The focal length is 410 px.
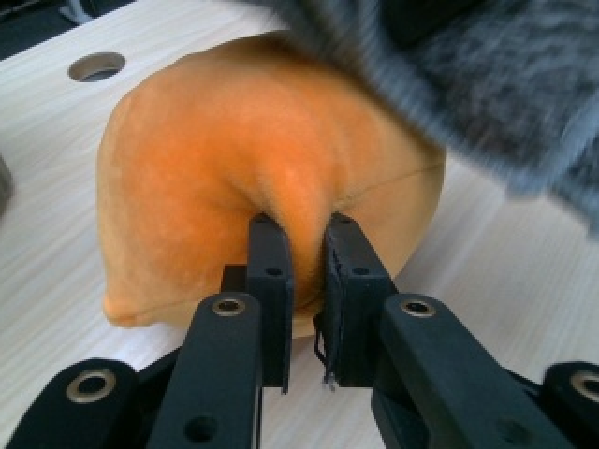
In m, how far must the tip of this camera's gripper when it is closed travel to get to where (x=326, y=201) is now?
0.022

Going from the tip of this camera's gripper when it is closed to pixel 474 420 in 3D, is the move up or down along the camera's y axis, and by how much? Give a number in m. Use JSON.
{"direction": "down", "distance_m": 0.017}

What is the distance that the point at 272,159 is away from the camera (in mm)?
92

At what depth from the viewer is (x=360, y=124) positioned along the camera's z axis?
111mm

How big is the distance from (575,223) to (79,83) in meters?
0.365

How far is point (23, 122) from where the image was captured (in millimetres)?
288

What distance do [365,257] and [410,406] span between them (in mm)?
29

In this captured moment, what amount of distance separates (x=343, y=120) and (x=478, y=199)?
16.3 cm

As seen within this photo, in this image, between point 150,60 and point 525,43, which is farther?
point 150,60

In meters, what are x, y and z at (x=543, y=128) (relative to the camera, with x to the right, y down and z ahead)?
(0.052, -0.021, 0.090)

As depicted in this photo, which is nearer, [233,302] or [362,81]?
[233,302]

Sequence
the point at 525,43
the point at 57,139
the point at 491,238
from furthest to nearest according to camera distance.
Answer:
the point at 57,139 > the point at 491,238 > the point at 525,43

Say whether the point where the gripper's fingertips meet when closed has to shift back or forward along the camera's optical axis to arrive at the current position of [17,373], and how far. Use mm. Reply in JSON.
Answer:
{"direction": "forward", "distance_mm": 60}

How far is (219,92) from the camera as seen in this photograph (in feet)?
0.376

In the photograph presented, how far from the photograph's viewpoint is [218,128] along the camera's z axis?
0.358 ft

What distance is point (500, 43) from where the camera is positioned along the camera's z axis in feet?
0.308

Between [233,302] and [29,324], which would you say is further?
[29,324]

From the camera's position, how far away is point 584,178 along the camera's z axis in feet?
0.302

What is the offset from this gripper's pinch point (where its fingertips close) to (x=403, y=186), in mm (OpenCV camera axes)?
(28, -17, 4)

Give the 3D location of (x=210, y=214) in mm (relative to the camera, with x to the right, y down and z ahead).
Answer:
(-23, -3, 104)

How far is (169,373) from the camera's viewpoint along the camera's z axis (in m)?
0.066

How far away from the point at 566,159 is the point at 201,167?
80 mm

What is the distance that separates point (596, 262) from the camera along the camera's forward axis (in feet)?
0.729

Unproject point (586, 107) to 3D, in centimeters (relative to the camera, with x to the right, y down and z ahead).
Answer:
(5.8, -2.4, 8.7)

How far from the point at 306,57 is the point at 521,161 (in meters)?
0.064

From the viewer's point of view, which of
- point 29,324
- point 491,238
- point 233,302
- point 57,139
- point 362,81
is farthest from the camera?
point 57,139

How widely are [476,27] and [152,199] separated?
0.291 feet
